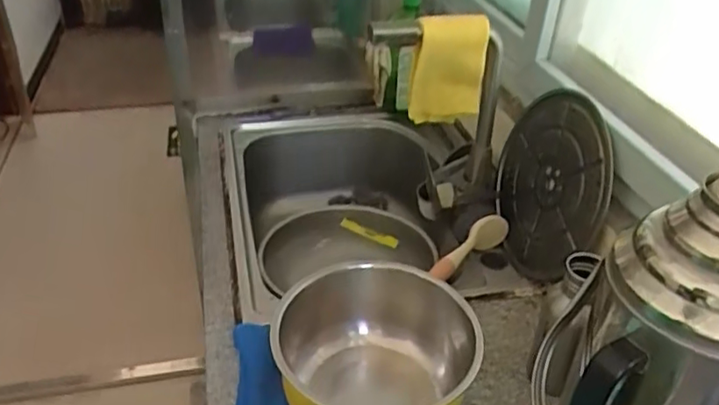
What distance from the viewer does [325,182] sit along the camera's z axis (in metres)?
1.308

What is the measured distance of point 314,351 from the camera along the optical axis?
77.5 cm

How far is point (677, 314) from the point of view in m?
0.462

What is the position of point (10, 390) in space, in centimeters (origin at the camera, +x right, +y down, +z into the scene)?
(-94.3, 50.9, 167.9)

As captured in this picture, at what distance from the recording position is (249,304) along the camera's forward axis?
2.775 ft

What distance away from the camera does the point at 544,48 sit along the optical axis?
90.9 centimetres

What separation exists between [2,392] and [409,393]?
54.42 inches

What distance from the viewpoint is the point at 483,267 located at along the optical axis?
93.8cm

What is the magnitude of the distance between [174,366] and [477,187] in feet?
3.800

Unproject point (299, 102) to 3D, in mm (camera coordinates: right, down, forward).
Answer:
(-127, -213, 1315)

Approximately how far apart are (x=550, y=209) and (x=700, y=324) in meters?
0.428

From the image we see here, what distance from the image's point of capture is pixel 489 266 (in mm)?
935

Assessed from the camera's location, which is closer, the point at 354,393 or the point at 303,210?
the point at 354,393

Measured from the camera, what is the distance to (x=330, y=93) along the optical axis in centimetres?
129.5

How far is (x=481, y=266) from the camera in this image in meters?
0.939

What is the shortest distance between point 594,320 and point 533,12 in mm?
512

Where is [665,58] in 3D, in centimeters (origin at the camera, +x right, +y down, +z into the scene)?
(44.1, -20.8, 89.3)

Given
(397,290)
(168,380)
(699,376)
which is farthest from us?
(168,380)

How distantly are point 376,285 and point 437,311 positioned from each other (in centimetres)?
8.1

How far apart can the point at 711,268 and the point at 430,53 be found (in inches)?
17.41

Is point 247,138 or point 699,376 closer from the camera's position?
point 699,376

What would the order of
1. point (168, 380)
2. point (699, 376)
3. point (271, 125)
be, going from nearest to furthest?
point (699, 376) → point (271, 125) → point (168, 380)

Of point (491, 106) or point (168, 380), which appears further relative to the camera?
point (168, 380)
